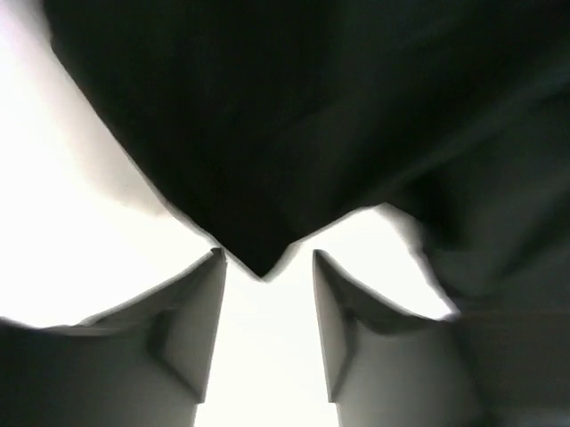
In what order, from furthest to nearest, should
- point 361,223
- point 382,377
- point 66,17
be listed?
point 361,223, point 66,17, point 382,377

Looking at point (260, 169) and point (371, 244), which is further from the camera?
point (371, 244)

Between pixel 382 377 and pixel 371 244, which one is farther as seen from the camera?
pixel 371 244

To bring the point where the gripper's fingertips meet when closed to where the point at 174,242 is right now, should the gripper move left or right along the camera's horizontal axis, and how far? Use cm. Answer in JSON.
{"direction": "left", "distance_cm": 4.7}

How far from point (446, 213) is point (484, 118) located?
1.89 inches

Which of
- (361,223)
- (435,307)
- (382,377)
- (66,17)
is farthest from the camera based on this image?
(435,307)

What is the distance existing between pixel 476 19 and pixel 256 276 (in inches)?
6.02

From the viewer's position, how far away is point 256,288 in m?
0.18

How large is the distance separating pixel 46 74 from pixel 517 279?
0.25 m

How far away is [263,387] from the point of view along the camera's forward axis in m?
0.22

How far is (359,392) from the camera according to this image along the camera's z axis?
0.06 meters

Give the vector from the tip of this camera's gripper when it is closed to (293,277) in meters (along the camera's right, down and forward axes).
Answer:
(0.009, 0.015, 0.038)

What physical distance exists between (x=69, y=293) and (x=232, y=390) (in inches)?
4.54

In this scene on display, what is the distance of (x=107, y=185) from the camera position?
5.58 inches

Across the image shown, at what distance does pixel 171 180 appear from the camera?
0.15 meters

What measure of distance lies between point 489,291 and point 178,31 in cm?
21.1

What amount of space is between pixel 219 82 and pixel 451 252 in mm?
145

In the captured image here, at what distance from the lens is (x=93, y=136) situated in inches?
5.22

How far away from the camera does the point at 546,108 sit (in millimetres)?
164

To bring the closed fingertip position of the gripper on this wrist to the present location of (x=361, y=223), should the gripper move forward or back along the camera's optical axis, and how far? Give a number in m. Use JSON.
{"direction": "forward", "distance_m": 0.033}

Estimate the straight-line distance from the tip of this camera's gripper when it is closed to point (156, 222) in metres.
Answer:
0.06

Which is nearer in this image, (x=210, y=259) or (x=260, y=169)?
(x=210, y=259)

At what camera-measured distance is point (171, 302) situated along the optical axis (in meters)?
0.09

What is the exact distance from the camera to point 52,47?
0.12 m

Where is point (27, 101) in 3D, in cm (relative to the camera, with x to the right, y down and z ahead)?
(-9.2, -4.1, 12.2)

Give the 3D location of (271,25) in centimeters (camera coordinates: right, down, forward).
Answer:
(-0.6, -7.2, 12.9)

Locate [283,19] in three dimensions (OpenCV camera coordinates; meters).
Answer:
(-0.001, -0.074, 0.129)
